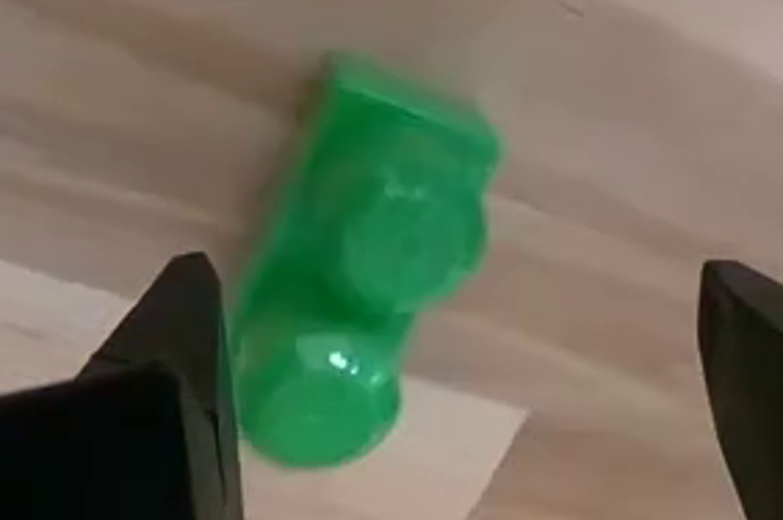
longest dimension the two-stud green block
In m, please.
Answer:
0.070 m.
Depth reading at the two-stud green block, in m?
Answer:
0.135 m.
